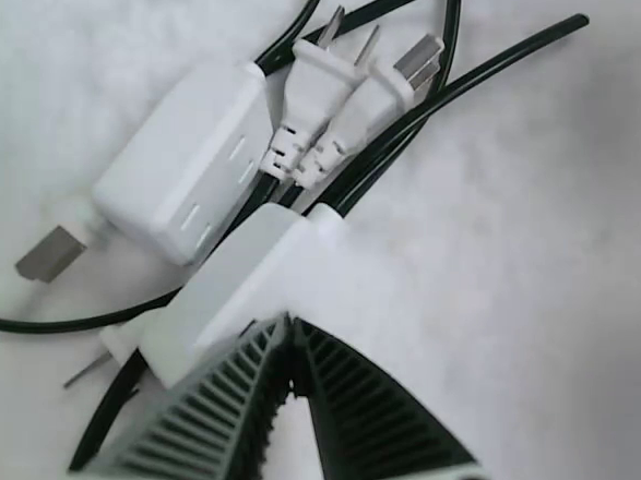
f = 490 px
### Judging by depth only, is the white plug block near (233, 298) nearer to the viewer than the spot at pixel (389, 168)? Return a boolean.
true

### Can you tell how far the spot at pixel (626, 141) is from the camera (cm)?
14.1

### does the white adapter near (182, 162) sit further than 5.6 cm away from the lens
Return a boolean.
true

